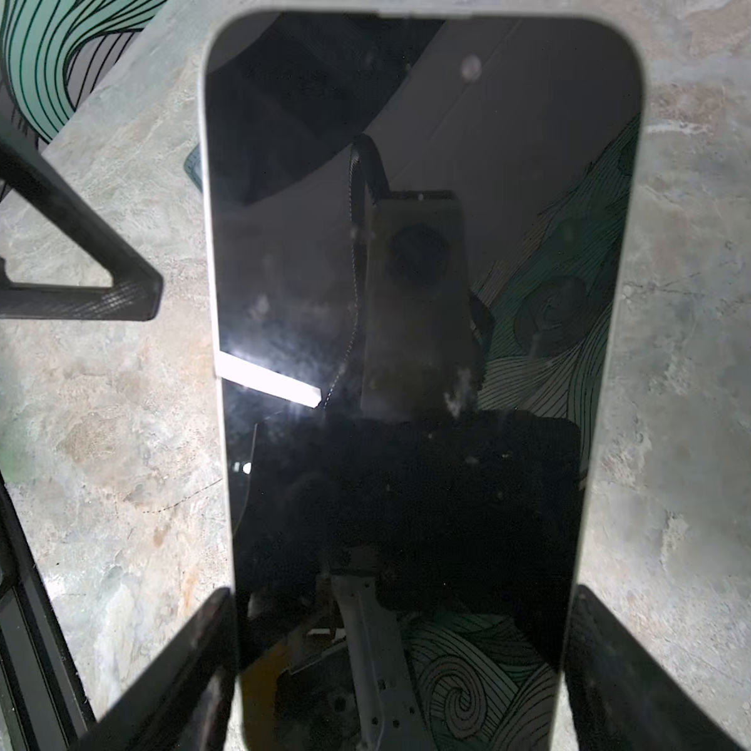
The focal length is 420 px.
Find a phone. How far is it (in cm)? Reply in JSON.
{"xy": [421, 152], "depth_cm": 7.0}
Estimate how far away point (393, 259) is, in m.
0.074
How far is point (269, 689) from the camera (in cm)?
9.3
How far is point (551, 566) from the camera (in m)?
0.088
